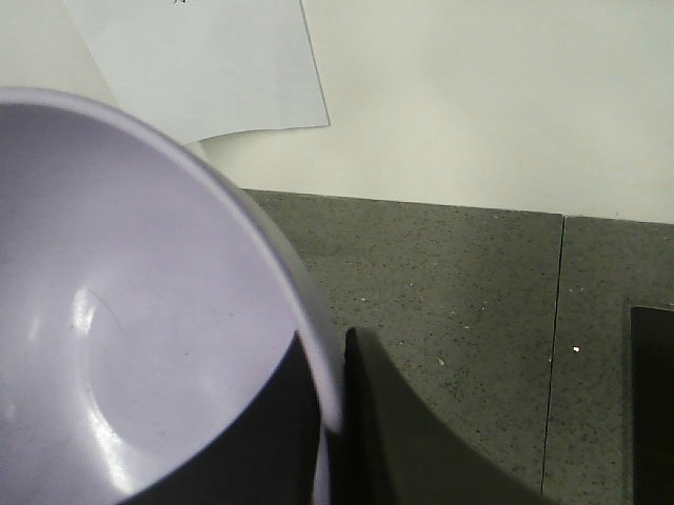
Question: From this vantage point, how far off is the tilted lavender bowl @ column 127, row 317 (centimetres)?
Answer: I'd estimate 15.4 cm.

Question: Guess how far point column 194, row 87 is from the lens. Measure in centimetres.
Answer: It's 53.9 cm away.

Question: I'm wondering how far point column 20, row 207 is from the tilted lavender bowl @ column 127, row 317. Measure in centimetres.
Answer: Roughly 4.1 cm in a straight line.

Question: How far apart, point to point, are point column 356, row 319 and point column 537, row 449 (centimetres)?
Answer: About 18.8 cm, straight-line.

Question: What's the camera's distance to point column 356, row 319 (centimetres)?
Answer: Somewhere near 50.6 cm.

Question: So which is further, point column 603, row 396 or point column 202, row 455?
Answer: Point column 603, row 396, I'd say.

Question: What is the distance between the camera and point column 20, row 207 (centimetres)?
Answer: Point column 20, row 207 sits about 14.0 cm away.

